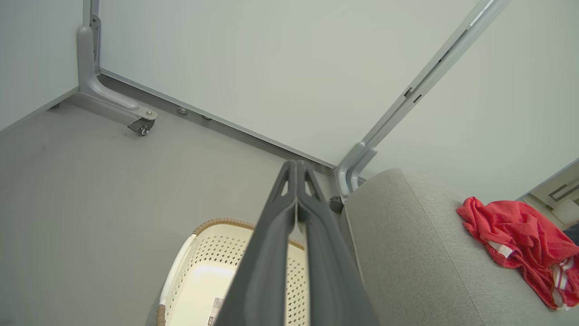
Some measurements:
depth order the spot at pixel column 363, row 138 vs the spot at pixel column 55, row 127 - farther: The spot at pixel column 363, row 138
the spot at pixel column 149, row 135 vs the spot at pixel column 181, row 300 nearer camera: The spot at pixel column 181, row 300
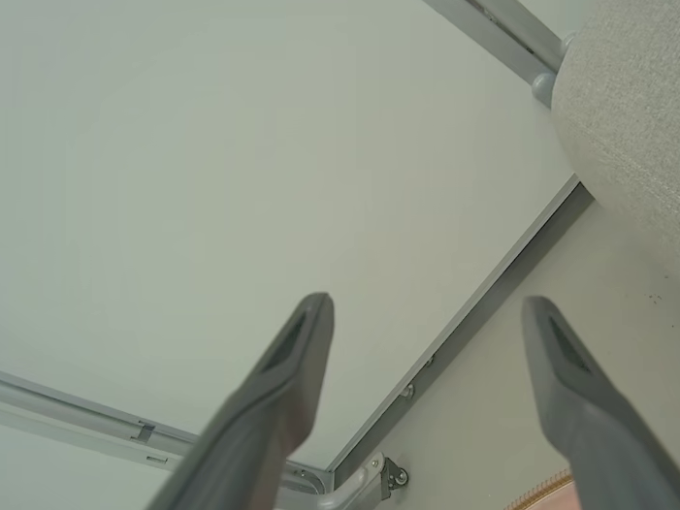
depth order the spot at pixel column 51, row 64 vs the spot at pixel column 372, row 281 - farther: The spot at pixel column 372, row 281
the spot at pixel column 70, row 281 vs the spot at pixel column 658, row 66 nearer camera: The spot at pixel column 658, row 66
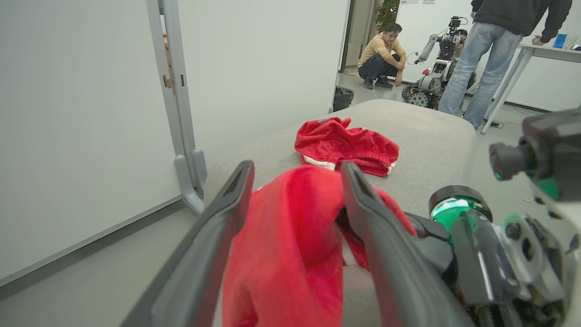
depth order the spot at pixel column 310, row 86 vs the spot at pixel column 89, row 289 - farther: The spot at pixel column 310, row 86
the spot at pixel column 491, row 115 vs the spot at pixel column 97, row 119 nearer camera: The spot at pixel column 97, row 119
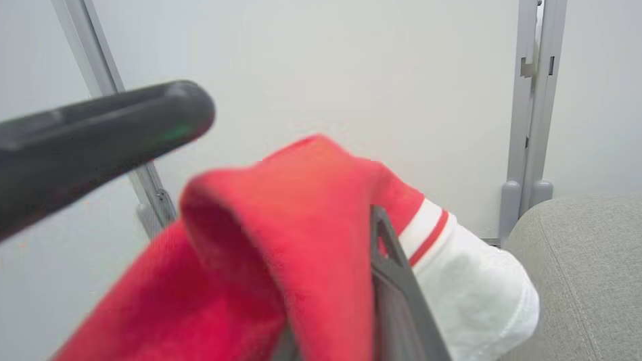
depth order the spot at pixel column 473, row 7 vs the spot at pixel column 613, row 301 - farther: The spot at pixel column 473, row 7
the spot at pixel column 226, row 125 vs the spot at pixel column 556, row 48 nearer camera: The spot at pixel column 556, row 48
